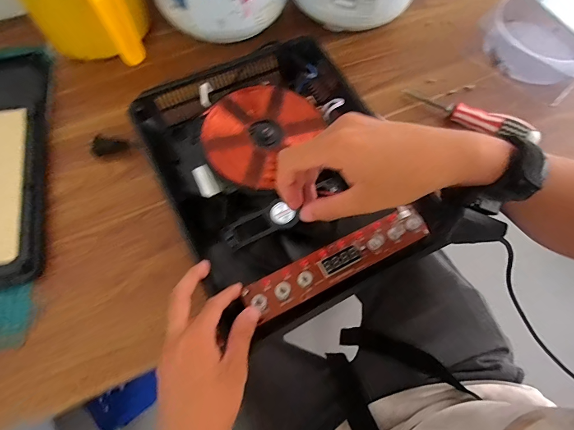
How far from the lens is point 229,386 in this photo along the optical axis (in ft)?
0.874

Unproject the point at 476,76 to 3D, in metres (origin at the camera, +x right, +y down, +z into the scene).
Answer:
(0.297, -0.217, 0.532)

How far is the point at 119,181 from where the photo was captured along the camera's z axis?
0.431 metres

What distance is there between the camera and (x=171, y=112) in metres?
0.452

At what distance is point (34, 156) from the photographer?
0.433 meters

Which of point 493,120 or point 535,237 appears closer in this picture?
point 535,237

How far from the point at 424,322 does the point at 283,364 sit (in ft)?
0.759

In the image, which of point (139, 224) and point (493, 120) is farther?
point (493, 120)

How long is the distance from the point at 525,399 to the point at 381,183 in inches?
15.79

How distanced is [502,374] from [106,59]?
0.733 meters

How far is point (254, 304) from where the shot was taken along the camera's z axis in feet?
1.040

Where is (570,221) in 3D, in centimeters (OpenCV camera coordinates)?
(24.7, 0.5, 29.6)

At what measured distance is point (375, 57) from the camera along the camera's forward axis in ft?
1.794

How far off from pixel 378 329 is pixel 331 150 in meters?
0.382

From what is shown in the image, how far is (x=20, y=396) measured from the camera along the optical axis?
331 millimetres

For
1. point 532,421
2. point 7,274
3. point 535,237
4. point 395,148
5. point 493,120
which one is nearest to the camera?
point 395,148

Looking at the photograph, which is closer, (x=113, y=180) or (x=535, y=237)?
(x=535, y=237)

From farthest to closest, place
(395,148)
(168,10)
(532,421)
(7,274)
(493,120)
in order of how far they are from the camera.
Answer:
(168,10)
(493,120)
(7,274)
(532,421)
(395,148)

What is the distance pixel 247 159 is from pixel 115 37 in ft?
0.852

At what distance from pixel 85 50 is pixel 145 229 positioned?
0.302m

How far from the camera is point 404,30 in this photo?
0.563 metres

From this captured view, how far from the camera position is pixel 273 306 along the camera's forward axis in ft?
1.084

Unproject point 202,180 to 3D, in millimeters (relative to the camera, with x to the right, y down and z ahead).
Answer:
(-101, -42, 407)
